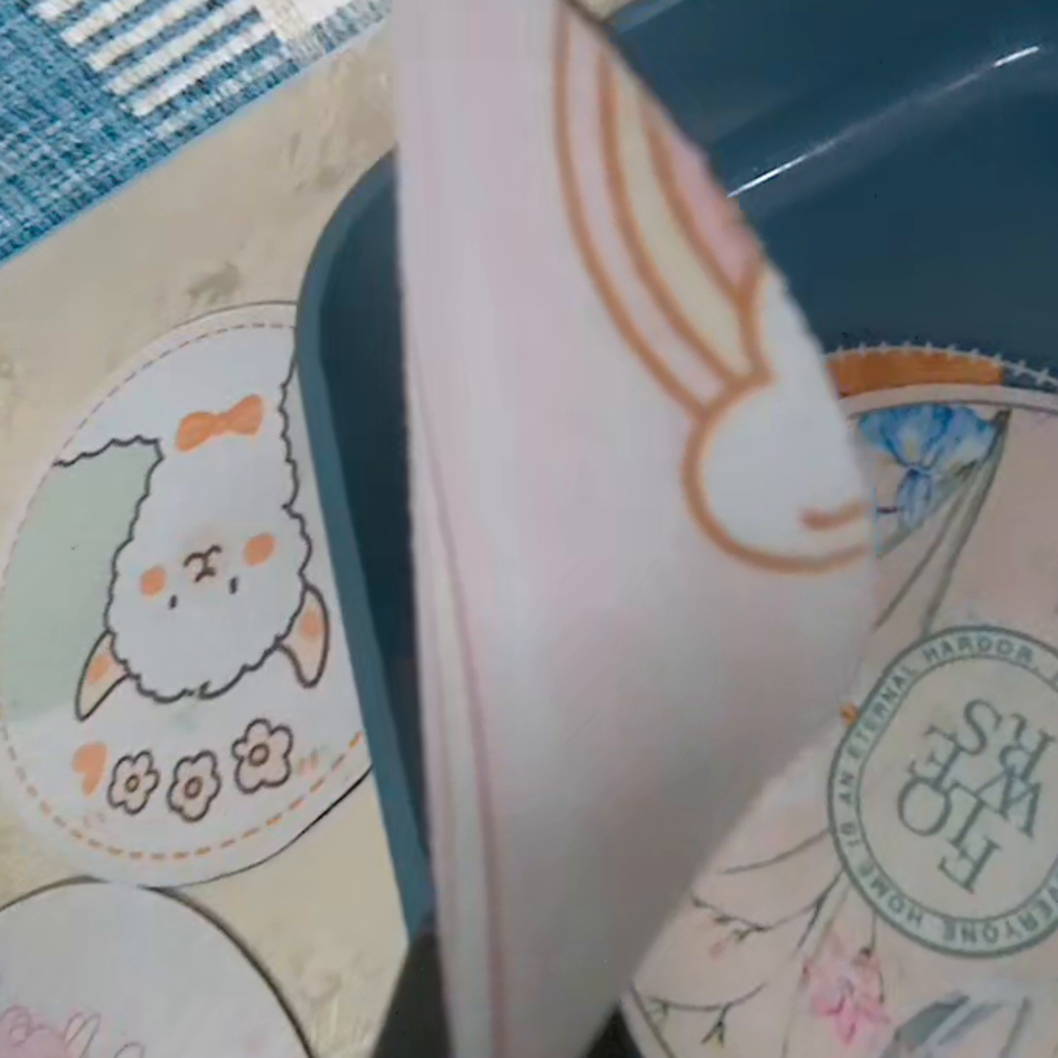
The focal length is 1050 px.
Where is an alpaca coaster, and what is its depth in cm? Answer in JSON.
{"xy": [168, 678], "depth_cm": 33.5}
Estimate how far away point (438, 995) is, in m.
0.080
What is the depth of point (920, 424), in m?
0.268
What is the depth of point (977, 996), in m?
0.222
